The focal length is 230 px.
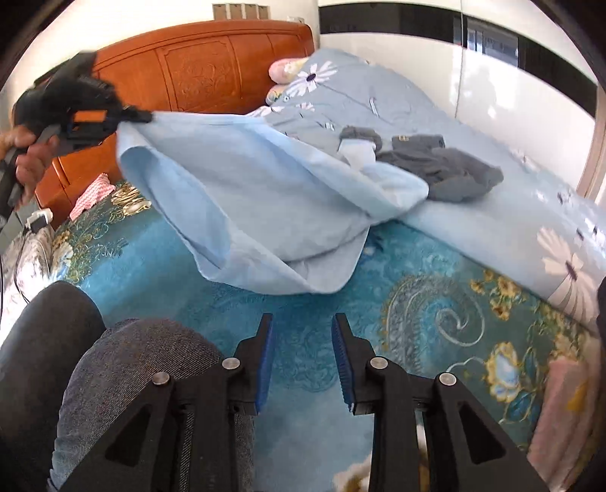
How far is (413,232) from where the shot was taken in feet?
1.179

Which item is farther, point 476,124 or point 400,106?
point 476,124

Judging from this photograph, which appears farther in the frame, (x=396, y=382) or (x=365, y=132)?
(x=365, y=132)

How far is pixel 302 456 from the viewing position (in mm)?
162

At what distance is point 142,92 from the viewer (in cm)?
55.8

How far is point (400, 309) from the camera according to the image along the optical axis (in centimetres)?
27.0

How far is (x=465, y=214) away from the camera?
32.2 cm

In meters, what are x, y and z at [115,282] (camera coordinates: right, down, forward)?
(-0.345, 0.040, 0.327)

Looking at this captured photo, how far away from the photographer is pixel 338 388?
21.0cm

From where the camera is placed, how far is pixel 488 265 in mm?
279

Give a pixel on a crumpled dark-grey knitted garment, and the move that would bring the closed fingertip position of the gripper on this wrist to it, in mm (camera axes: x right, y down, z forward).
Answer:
[443,166], offset (292, -232, 263)

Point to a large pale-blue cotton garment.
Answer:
(242, 189)

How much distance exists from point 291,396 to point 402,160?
452mm

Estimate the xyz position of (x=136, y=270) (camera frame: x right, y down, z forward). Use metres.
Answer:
(-0.302, 0.019, 0.345)

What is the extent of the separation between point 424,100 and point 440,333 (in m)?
1.097

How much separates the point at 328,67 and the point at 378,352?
1017 mm

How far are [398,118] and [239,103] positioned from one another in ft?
2.451

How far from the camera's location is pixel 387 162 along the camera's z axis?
409 mm

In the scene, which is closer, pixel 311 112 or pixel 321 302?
pixel 321 302
